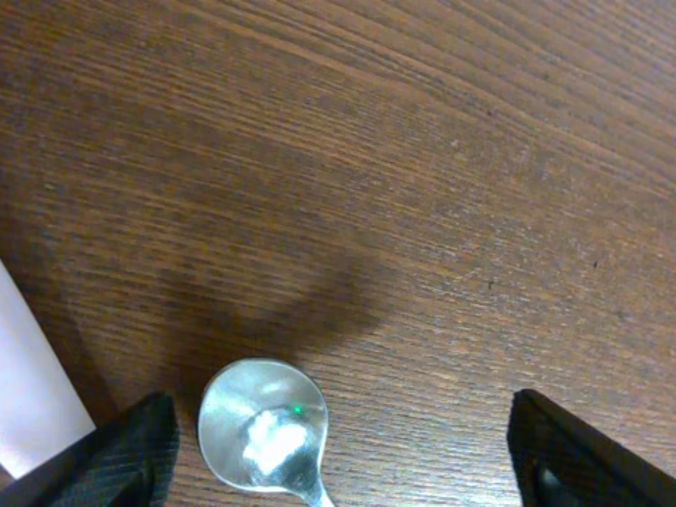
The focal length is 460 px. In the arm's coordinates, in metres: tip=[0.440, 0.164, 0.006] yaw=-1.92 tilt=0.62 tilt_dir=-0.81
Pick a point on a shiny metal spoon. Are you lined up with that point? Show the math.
Shiny metal spoon: pixel (262, 417)
Going straight down, the gripper lands at: (332, 408)
Offset right in the image ≈ -0.016 m
Offset up in the image ≈ 0.000 m
Image right, in the arm's axes = (cos(yaw), sin(yaw)) = (cos(-1.92), sin(-1.92)) = (-0.342, -0.940)
Image up, in the arm's axes = (-sin(yaw), cos(yaw)) = (0.940, -0.342)
Move = offset right · image right + offset up · image up = -0.016 · (-0.342, -0.940) + 0.000 · (0.940, -0.342) = (0.005, 0.015) m
Goal = tip + move = (0.440, 0.164) + (0.005, 0.015) = (0.445, 0.179) m
Length of the move = √(0.005² + 0.015²) = 0.016 m
Lined up (within 0.02 m)? 0.016 < 0.02, so yes
